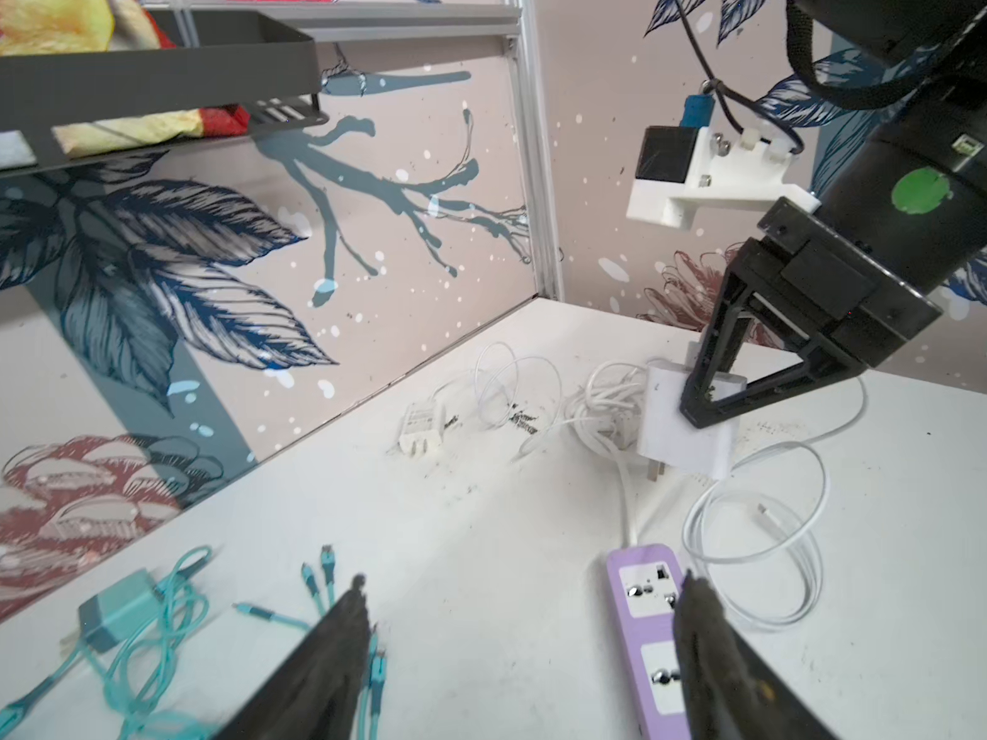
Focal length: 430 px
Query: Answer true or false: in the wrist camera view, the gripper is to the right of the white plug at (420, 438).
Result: true
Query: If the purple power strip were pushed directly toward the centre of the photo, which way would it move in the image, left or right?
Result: left
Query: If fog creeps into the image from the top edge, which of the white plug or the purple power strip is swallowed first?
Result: the white plug
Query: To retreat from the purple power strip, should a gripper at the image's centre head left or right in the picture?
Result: left
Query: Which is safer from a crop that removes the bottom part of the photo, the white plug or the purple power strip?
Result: the white plug
